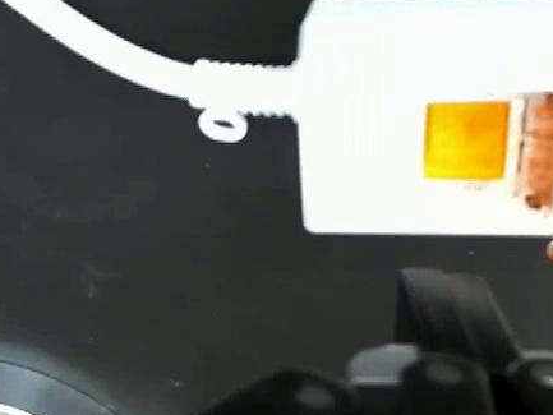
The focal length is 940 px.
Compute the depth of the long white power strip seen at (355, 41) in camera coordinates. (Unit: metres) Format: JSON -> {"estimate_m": 0.221}
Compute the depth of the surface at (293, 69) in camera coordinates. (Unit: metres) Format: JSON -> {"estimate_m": 0.237}
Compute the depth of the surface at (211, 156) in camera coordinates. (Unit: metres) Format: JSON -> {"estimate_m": 0.273}
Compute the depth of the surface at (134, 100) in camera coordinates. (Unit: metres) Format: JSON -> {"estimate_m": 0.266}
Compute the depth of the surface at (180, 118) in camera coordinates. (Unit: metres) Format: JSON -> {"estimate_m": 0.267}
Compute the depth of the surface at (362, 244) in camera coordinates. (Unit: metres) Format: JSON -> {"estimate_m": 0.286}
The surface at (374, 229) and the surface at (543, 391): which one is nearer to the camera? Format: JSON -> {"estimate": "surface at (543, 391)"}
